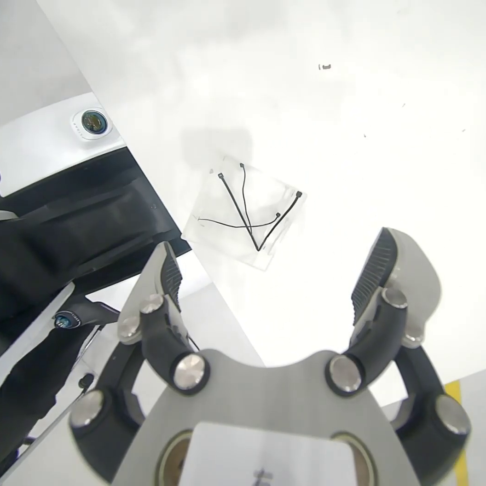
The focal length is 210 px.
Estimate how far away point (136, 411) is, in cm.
6.8
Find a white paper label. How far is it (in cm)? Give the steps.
Location: (222, 454)
Edge pixels: (187, 454), (352, 454)
Span in pixels = 352 - 187 = 165 px
Real span ≈ 3.5 cm
Distance from the camera = focal length · real span / span in pixels = 210 · 3.5 / 165 = 4.5 cm
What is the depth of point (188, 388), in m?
0.053
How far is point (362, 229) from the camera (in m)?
0.255
